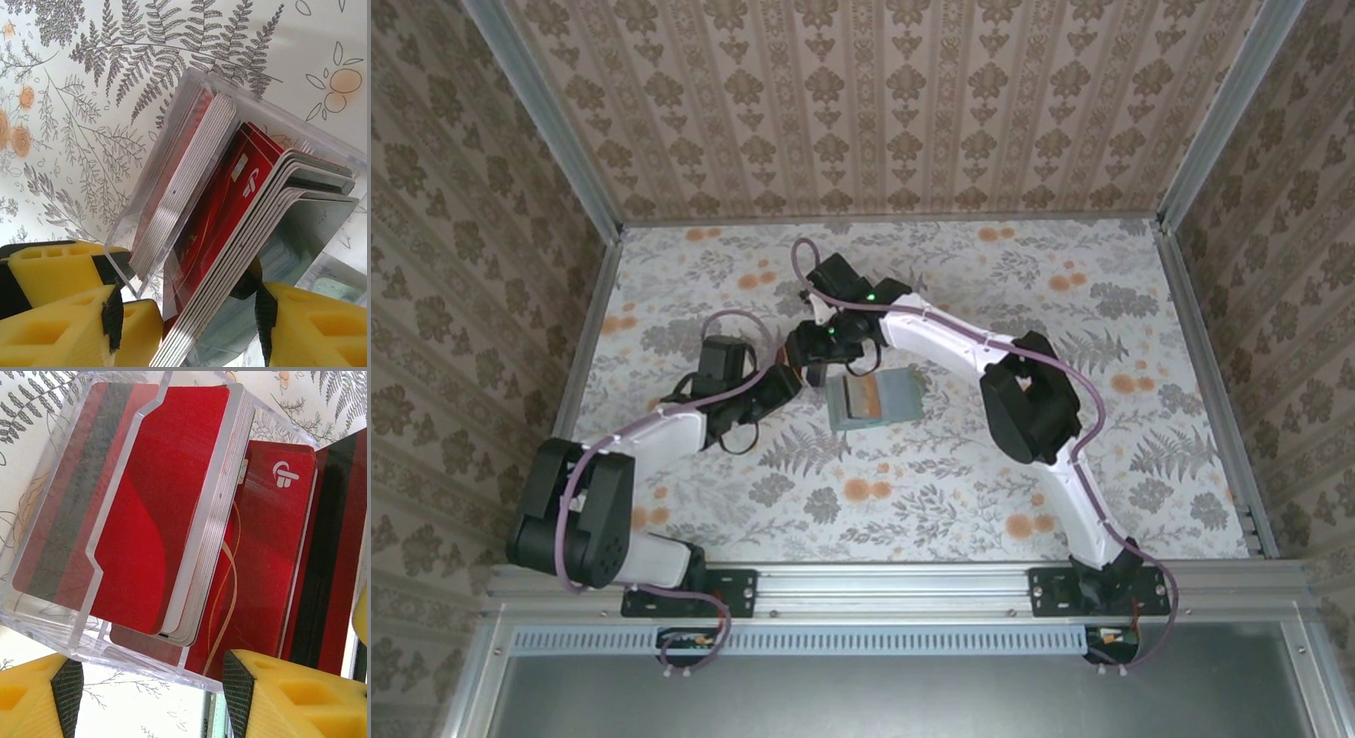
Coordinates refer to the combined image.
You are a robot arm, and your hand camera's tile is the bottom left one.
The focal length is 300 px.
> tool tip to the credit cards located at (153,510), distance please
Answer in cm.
about 4.9 cm
